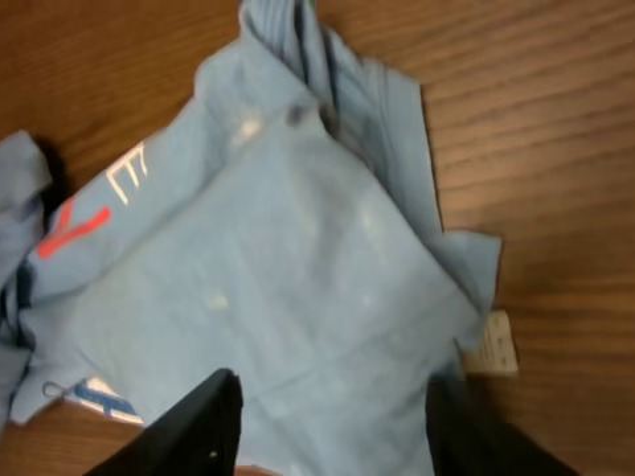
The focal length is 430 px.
The side of the image the light blue T-shirt at (308, 251) must move toward to reach the small label at (492, 347) is the right.
Sliding the light blue T-shirt at (308, 251) over to the small label at (492, 347) would move it in the image in this vertical direction: down.
